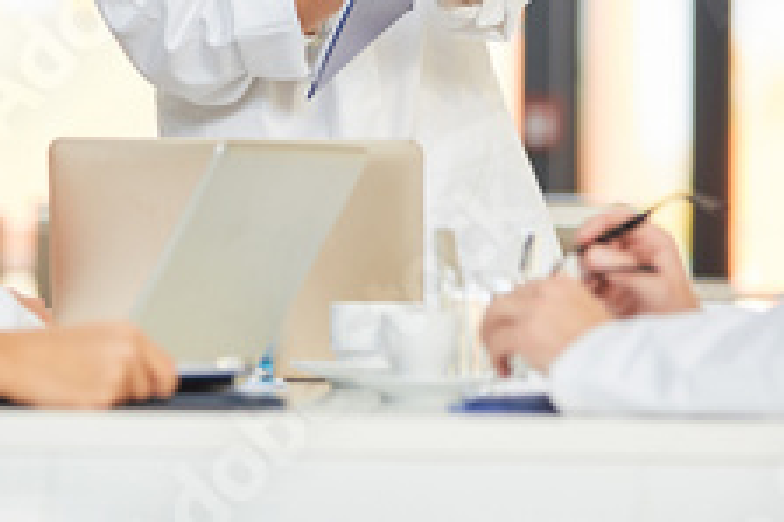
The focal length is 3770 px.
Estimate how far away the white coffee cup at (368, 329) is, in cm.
271.3
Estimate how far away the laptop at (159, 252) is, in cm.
277.4
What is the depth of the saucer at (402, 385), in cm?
257.8
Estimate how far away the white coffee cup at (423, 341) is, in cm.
263.1
